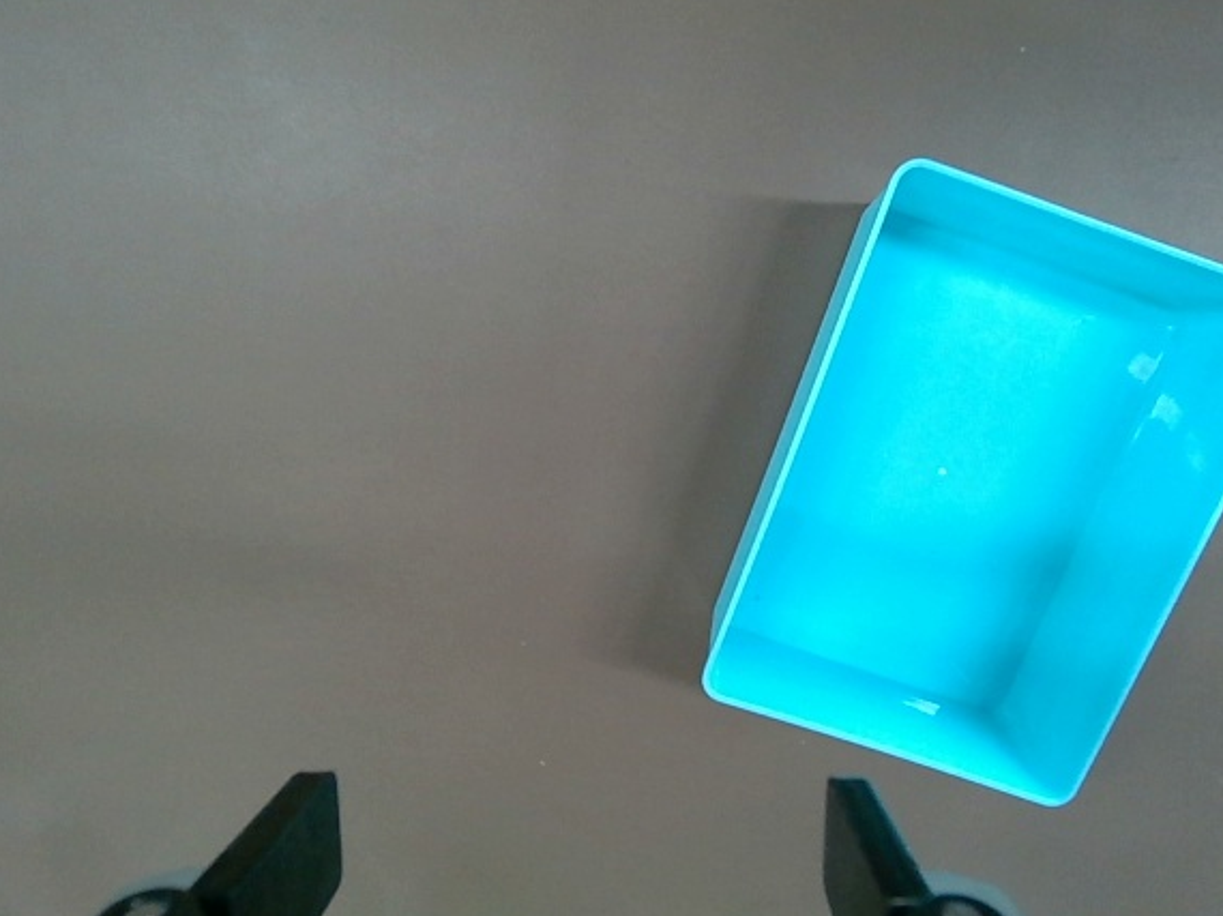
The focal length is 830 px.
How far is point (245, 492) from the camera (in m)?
0.585
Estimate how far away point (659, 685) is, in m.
0.608
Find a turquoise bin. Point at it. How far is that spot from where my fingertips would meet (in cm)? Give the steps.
Where the fingertips would meet: at (589, 797), depth ≈ 16.4 cm
Turquoise bin: at (1041, 389), depth ≈ 54.8 cm
Ahead = object depth − fingertip depth = 54.8 − 16.4 = 38.4 cm
Right of the fingertips ≈ 27.4 cm
Down from the fingertips ≈ -13.0 cm
Total distance = √(ahead² + right² + down²) = √(38.4² + 27.4² + (-13.0)²) = 48.9 cm
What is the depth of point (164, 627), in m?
0.611
